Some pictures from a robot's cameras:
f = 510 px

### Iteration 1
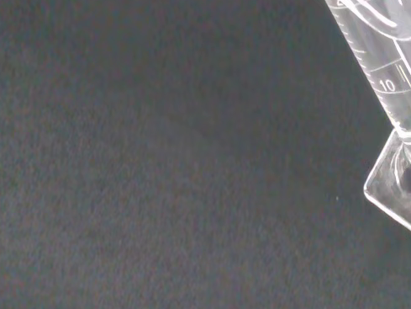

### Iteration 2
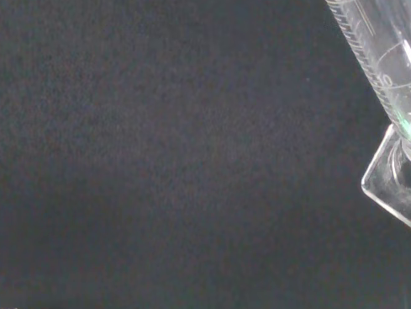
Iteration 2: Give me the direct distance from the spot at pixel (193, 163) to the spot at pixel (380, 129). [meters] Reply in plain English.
It comes to 0.127 m.
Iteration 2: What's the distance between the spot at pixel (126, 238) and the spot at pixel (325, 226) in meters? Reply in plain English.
My estimate is 0.144 m.
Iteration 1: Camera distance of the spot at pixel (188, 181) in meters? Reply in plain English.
About 0.278 m.
